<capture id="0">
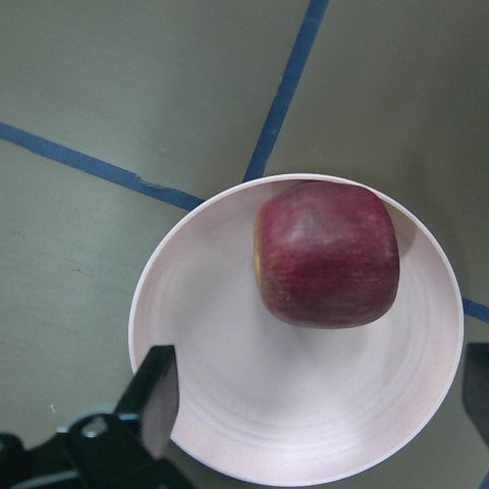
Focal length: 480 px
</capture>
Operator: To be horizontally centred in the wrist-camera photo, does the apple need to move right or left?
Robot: left
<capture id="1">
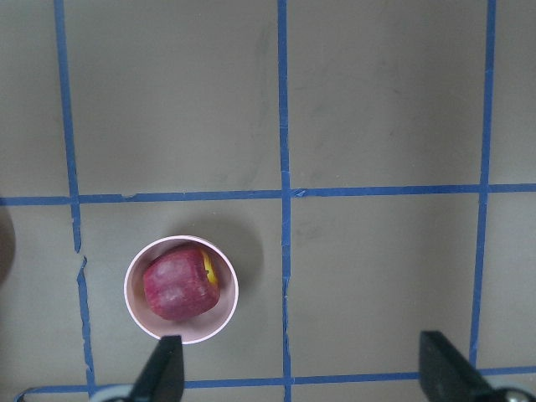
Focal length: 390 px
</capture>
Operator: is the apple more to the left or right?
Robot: left
